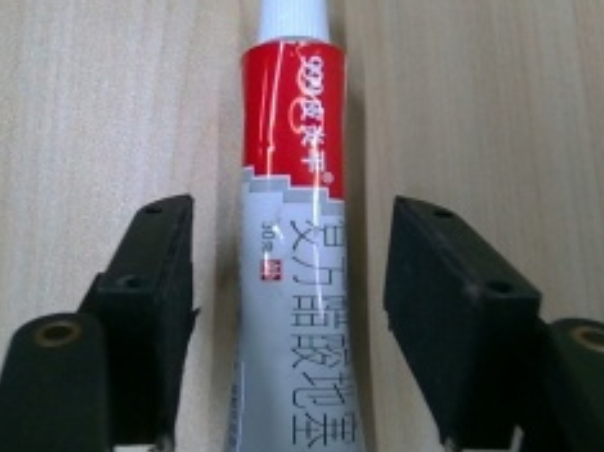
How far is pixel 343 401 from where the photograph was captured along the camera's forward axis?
10.2 centimetres

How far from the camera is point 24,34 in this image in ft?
0.417

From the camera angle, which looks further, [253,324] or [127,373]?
[253,324]

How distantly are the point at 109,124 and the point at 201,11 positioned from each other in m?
0.035

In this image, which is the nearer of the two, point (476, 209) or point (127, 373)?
point (127, 373)

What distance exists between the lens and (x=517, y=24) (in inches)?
5.09

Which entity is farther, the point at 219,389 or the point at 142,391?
the point at 219,389

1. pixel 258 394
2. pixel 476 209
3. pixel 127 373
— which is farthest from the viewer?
pixel 476 209

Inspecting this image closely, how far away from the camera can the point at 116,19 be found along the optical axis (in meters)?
0.128

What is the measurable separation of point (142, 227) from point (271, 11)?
0.054 meters

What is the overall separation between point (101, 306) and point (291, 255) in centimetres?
4.1

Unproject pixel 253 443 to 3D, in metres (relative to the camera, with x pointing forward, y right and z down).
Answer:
(0.100, -0.009, 0.038)

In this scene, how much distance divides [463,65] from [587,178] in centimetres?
3.5

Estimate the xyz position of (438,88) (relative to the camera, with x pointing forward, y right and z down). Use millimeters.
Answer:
(127, 30, -31)

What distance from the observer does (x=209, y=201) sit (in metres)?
0.122

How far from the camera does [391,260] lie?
99 mm

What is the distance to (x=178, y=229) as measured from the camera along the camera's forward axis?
84mm

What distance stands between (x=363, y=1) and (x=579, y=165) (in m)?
0.059

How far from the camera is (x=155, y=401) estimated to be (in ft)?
0.236

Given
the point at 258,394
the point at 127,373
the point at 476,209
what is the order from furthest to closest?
the point at 476,209 → the point at 258,394 → the point at 127,373

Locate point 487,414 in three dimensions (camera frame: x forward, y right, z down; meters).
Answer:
(0.075, 0.023, 0.024)

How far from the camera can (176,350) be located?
79 mm

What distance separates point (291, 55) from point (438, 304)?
5.4cm
